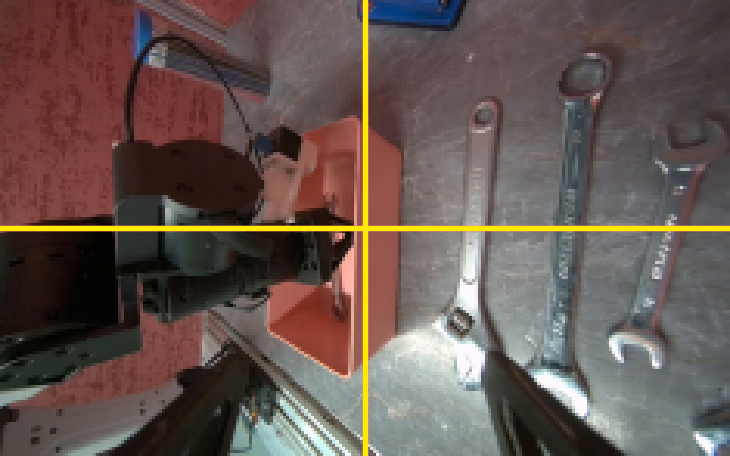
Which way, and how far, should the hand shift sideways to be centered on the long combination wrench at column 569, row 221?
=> 6.3 inches to the right
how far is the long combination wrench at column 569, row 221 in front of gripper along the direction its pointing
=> 4.6 inches
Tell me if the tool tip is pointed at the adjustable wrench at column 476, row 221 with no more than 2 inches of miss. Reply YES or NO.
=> NO
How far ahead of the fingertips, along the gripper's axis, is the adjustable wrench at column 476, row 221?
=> 6.1 inches
